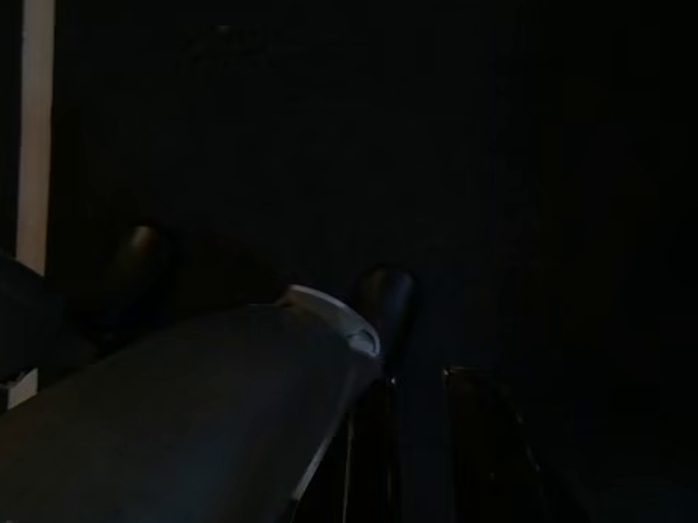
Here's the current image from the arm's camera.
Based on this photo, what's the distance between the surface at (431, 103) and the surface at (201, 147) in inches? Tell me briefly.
Looks like 9.7 inches.

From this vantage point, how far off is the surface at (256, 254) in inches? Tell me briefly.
25.8 inches from the camera.

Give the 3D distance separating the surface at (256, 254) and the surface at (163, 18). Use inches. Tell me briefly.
10.6 inches

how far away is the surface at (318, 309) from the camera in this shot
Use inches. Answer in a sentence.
Its depth is about 13.9 inches.

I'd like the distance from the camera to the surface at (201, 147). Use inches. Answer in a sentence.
I'd say 26.0 inches.

